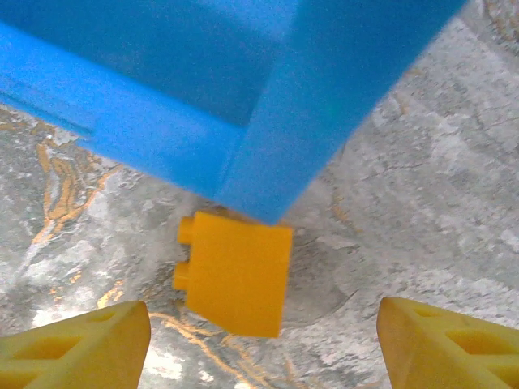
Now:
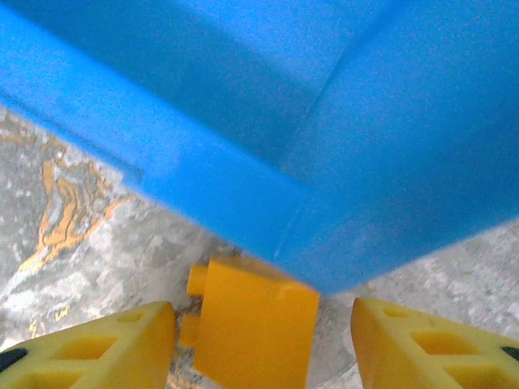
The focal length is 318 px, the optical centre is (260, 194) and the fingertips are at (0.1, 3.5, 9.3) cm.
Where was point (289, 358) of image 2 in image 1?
[269, 297]
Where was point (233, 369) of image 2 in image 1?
[223, 308]
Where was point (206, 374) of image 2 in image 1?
[207, 318]
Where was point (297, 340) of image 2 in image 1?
[276, 277]
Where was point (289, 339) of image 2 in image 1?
[269, 276]
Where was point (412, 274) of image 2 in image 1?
[398, 212]
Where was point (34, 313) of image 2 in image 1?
[52, 278]
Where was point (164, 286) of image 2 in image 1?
[160, 245]
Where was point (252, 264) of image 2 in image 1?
[237, 216]
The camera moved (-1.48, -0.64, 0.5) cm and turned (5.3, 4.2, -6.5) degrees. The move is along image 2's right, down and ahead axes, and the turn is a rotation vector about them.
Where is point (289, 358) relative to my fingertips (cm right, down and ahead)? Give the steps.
Match in image 1: (269, 297)
Lens distortion: small
With the camera's turn undone = (269, 297) rotated by (-5.3, -4.2, 6.5) degrees = (232, 330)
Shift in x = 232 − 289 = -57 px
Pixels from centre = 232 − 260 = -28 px
Depth = (focal length × move right − pixels from centre × move ahead) ÷ shift = (318 × (-1.48) − (-28) × 0.5) ÷ (-57) = (-470.64 − (-14)) ÷ (-57) = -456.64 ÷ (-57) = 8.0 cm
Right of the camera = (x − centre x) × depth ÷ focal length = (289 − 260) × 8.0 ÷ 318 = 0.7 cm
Down from the camera = (y − centre y) × depth ÷ focal length = (358 − 194) × 8.0 ÷ 318 = 4.1 cm
From the fingertips = (right, down, depth) − fingertips = (0.7, 4.1, 8.0) − (0.1, 3.5, 9.3) = (0.6, 0.6, -1.3) cm
Is that point where the fingertips would close? yes
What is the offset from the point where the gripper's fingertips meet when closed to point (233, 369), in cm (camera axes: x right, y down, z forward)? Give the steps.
Match in image 1: (223, 308)
Lens distortion: small
With the camera's turn undone = (223, 308) rotated by (-5.3, -4.2, 6.5) degrees = (182, 338)
Shift in x = 182 − 233 = -51 px
Pixels from centre = 182 − 260 = -78 px
Depth = (focal length × move right − pixels from centre × move ahead) ÷ shift = (318 × (-1.48) − (-78) × 0.5) ÷ (-51) = (-470.64 − (-39)) ÷ (-51) = -431.64 ÷ (-51) = 8.5 cm
Right of the camera = (x − centre x) × depth ÷ focal length = (233 − 260) × 8.5 ÷ 318 = -0.7 cm
Down from the camera = (y − centre y) × depth ÷ focal length = (369 − 194) × 8.5 ÷ 318 = 4.7 cm
From the fingertips = (right, down, depth) − fingertips = (-0.7, 4.7, 8.5) − (0.1, 3.5, 9.3) = (-0.8, 1.2, -0.8) cm
Is that point where the fingertips would close? yes
